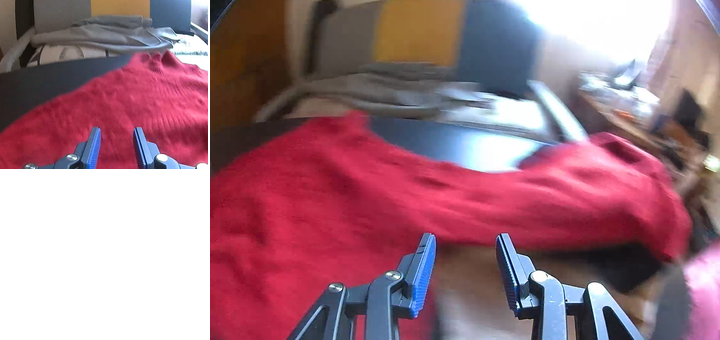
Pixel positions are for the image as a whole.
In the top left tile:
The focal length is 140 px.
- Out of the fuzzy red knit sweater @ (142,107) and the dark tabletop @ (17,83), which is closer in?
A) the dark tabletop
B) the fuzzy red knit sweater
- B
- Pixel (17,91) or pixel (36,155), farther from camera?
A) pixel (17,91)
B) pixel (36,155)
- A
- Checking: how far is pixel (179,103) from my camera right now?
A) 24 cm
B) 5 cm
C) 11 cm
D) 52 cm
- A
- What is the direct line distance between the dark tabletop @ (17,83) and pixel (203,113)?
A) 22 cm
B) 47 cm
- B
- Find the depth of pixel (63,63).
A) 20 cm
B) 41 cm
- B
- From where this photo was taken, how far away is pixel (203,132)?
A) 11 cm
B) 18 cm
- B
- whether pixel (65,30) is farther from the viewer than pixel (203,113)
A) No
B) Yes
- B
